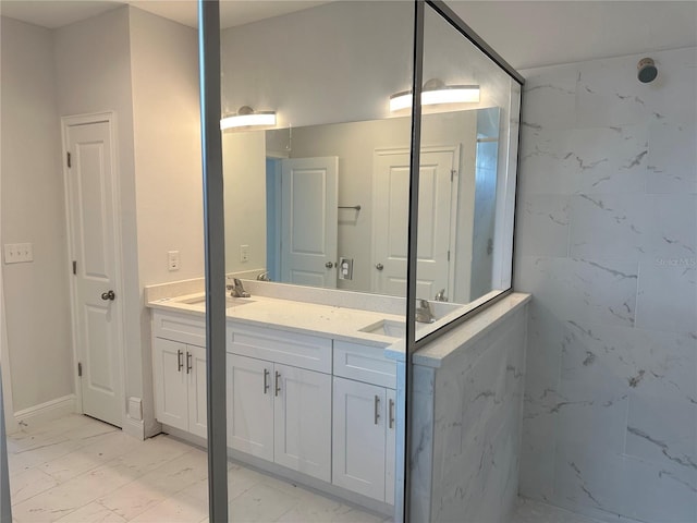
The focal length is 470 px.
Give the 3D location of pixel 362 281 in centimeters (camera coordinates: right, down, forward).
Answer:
(8, 11, 265)

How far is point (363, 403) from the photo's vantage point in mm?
2127

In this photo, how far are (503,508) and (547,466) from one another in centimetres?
38

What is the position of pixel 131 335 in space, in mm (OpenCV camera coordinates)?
(-1363, 461, 2977)

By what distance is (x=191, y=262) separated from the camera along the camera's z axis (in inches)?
124

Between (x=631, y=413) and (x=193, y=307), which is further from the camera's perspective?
(x=193, y=307)

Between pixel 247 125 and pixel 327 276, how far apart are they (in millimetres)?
1166

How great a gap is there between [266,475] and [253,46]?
1.69 meters

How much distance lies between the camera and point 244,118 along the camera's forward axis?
1658 millimetres

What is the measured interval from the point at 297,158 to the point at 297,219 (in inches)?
13.6

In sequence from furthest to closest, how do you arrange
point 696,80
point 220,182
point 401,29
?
1. point 401,29
2. point 696,80
3. point 220,182

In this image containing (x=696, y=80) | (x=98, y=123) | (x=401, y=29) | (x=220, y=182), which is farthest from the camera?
(x=98, y=123)

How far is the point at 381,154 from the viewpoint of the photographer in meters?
2.55

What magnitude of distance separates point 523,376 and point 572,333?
1.06 feet

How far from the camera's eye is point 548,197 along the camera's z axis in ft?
7.57

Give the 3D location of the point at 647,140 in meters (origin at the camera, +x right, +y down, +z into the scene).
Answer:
(1.31, -0.53, 2.08)

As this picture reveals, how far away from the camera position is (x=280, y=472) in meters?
2.16

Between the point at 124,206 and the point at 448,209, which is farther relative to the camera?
the point at 124,206

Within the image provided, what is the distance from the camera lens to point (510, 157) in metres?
2.37

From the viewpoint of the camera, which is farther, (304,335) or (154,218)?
(154,218)

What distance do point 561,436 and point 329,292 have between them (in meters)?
1.41

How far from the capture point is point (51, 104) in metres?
3.13

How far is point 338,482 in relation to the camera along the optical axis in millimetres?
2223
